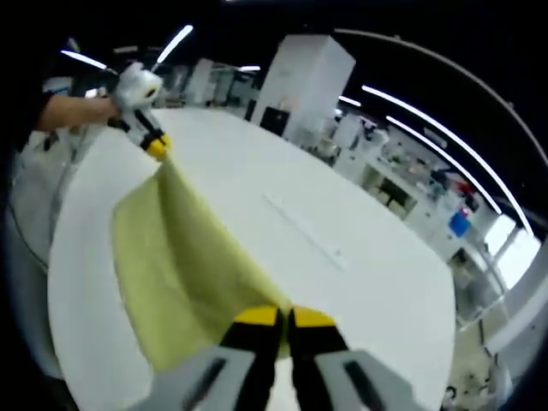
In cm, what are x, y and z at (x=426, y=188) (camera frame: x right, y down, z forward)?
(402.4, -89.9, 372.2)

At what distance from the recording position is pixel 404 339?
0.247 m

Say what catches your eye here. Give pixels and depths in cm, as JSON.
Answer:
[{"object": "table", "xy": [377, 274], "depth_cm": 38.7}, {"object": "garment", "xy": [184, 265], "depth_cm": 18.6}]

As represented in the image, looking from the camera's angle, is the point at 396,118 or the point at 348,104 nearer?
the point at 396,118

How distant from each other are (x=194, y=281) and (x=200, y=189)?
1.001 ft

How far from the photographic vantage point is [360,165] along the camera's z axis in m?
2.033

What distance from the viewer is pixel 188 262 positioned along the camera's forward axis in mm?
182

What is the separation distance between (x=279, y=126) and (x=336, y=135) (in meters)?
0.846

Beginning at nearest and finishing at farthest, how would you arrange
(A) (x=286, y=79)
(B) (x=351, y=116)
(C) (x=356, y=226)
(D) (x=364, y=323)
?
(D) (x=364, y=323) → (C) (x=356, y=226) → (B) (x=351, y=116) → (A) (x=286, y=79)

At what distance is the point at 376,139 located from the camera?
11.443 feet

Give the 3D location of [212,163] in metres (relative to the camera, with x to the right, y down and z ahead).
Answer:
(-0.226, -0.191, 0.548)

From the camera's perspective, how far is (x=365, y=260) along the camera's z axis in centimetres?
41.4

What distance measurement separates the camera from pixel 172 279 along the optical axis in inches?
7.44

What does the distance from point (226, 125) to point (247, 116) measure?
2474 mm

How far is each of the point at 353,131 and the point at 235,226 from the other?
2281 mm

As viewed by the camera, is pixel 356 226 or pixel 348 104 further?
pixel 348 104

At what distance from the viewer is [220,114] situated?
54.83 inches

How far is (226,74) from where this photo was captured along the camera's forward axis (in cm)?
413.5
